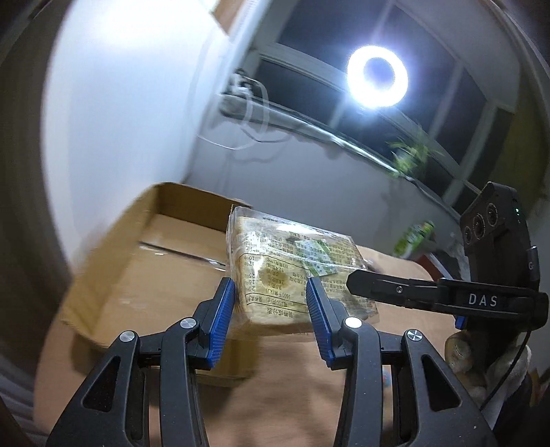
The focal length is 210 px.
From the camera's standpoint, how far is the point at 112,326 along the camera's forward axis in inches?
6.14

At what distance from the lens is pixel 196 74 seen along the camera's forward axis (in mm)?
388

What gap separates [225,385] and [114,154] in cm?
31.4

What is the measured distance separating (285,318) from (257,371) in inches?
5.21

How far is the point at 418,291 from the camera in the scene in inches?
3.69

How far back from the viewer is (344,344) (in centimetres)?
6.6

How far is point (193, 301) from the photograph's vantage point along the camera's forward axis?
232 mm

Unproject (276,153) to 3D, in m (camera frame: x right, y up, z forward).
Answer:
(0.019, 0.274, 0.754)

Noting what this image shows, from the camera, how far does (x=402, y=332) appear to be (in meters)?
0.309

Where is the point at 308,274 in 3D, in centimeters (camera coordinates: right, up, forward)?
(2.5, -3.3, 13.9)

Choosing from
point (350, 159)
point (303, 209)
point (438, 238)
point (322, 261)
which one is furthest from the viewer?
point (438, 238)

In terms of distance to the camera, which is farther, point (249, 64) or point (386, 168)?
point (249, 64)

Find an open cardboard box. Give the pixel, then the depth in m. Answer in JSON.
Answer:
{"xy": [113, 275], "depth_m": 0.189}

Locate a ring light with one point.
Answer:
[376,77]

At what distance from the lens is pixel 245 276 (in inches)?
4.78

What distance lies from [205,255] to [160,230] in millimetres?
83

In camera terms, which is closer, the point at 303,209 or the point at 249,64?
the point at 303,209

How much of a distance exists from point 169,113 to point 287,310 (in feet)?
1.427

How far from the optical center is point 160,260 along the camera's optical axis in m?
0.256
